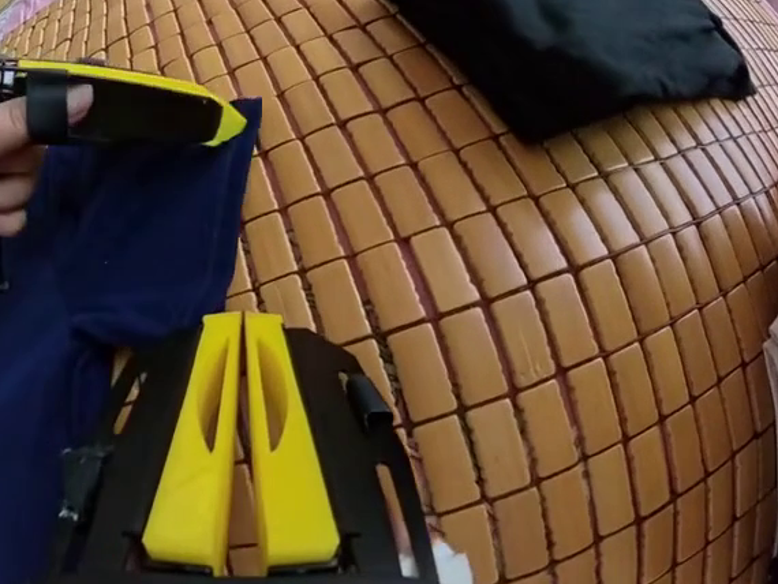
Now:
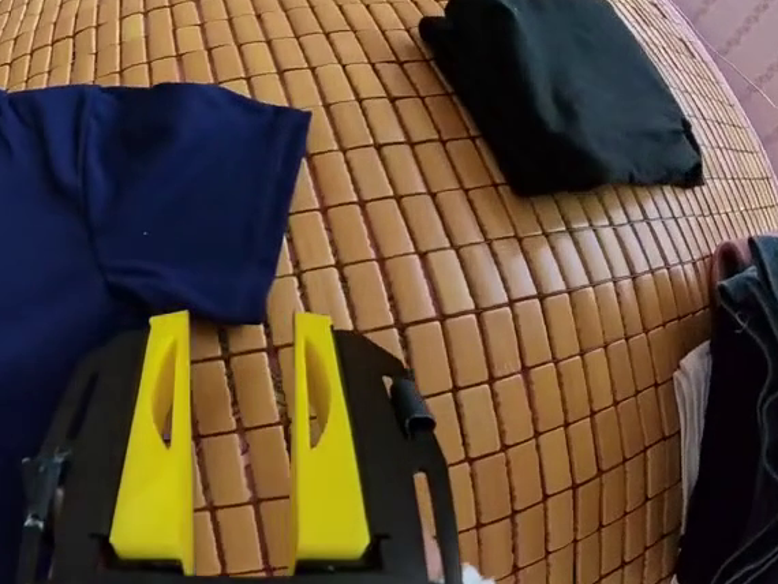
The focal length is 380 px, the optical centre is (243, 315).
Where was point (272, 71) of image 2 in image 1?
[223, 73]
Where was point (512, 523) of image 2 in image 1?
[551, 575]
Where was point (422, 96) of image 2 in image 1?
[390, 54]
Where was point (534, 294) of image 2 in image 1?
[564, 267]
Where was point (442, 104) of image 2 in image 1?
[415, 57]
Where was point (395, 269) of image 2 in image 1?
[370, 264]
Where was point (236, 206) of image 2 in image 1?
[187, 225]
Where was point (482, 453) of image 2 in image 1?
[506, 491]
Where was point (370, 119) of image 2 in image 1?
[330, 95]
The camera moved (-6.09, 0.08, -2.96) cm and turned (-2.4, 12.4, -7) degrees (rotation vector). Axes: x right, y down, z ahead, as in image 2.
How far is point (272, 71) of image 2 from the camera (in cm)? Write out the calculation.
Match in image 1: (223, 73)
Lens distortion: too large to triangulate
Depth by eye ≈ 24.1 cm
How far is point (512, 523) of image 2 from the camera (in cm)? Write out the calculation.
Match in image 1: (551, 575)
Lens distortion: too large to triangulate
Depth by eye ≈ 16.5 cm
